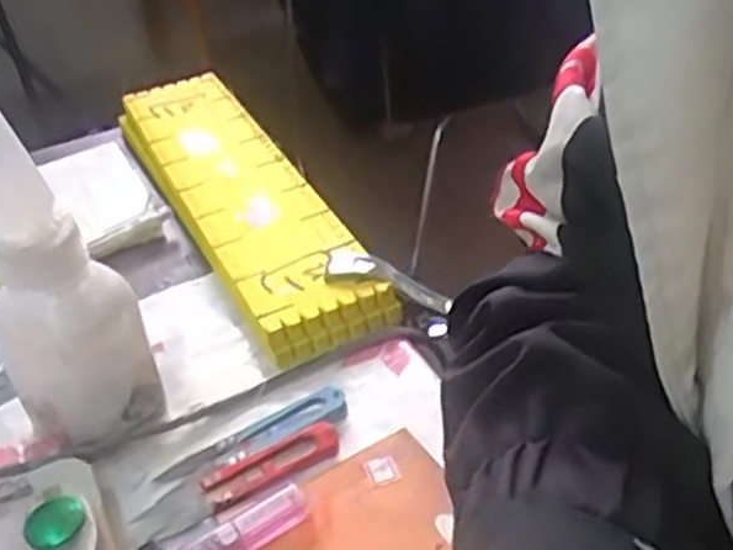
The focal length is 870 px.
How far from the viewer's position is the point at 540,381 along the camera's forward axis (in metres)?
0.27

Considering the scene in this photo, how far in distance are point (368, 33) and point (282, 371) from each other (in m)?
0.92

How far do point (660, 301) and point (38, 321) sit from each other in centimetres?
27.9

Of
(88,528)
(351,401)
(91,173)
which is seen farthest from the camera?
(91,173)

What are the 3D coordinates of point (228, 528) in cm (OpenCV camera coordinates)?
(-6.1, 11.2, 38.6)

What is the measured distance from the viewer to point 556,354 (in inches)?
10.85

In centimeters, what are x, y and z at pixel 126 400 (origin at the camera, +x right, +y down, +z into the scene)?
(-12.0, 6.3, 44.2)

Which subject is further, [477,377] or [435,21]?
[435,21]

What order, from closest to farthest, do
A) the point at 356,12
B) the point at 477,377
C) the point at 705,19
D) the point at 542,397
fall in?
the point at 705,19, the point at 542,397, the point at 477,377, the point at 356,12

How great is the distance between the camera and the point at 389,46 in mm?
1327

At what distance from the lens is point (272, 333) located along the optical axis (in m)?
0.48

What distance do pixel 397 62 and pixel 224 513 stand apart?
3.447 feet

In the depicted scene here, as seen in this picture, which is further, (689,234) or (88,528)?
(88,528)

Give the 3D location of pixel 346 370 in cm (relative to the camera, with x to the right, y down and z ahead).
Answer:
(-1.1, 5.2, 47.6)

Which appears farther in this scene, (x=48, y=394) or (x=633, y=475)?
(x=48, y=394)

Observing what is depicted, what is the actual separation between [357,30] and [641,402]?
3.657ft

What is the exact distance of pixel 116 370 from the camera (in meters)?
0.43

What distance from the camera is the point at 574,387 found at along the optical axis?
0.27m

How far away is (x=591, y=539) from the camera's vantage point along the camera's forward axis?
227 mm

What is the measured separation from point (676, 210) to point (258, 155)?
44.8cm

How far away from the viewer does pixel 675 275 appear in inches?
9.14

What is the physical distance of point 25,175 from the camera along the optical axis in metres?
0.39

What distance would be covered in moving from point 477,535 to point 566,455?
0.04 meters
